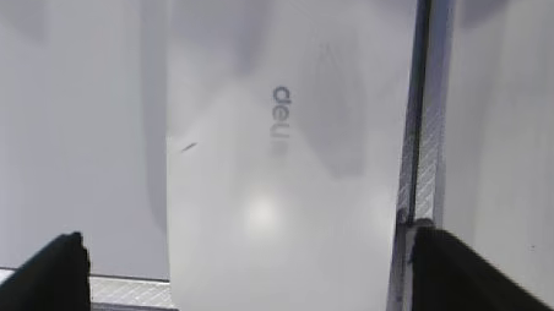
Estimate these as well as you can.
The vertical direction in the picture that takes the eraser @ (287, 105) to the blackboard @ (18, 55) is up.
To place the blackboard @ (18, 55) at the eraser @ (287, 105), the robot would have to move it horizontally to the right in the image.
